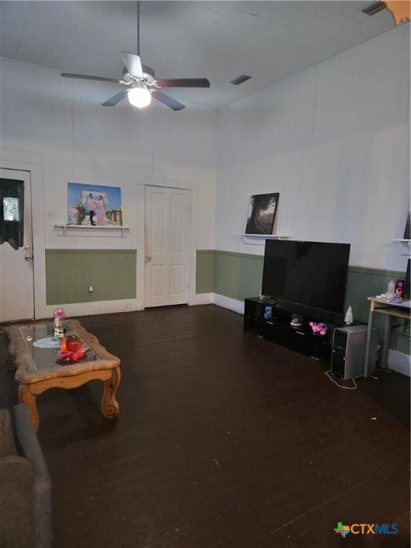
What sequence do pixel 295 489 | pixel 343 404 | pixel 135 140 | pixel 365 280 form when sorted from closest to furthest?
1. pixel 295 489
2. pixel 343 404
3. pixel 365 280
4. pixel 135 140

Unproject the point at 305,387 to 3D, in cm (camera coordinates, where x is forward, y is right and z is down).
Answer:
(318, 92, 104)

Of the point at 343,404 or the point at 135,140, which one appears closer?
the point at 343,404

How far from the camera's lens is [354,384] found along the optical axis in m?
3.26

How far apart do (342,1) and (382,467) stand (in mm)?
3899

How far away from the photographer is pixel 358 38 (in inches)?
149

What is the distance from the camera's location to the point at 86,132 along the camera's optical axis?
5297mm

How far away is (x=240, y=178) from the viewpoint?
590cm

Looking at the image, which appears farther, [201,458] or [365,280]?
[365,280]

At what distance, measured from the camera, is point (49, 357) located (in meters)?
2.61

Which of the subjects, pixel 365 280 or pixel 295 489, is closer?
pixel 295 489

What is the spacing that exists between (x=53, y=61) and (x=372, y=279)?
4969mm

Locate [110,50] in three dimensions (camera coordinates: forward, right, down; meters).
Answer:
(4.30, -1.17, -2.78)

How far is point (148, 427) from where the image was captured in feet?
8.14

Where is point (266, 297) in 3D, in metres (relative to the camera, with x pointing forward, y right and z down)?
(4.97, 0.88, 0.34)

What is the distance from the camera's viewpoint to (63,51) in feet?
14.4

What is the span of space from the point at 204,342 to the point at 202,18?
3594 mm

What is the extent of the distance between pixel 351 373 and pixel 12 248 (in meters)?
4.67

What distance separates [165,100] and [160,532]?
3.84 metres

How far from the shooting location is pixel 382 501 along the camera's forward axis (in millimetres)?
1855

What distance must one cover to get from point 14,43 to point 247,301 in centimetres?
442

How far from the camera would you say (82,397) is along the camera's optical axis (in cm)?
290

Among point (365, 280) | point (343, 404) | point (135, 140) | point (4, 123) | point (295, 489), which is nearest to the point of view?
point (295, 489)
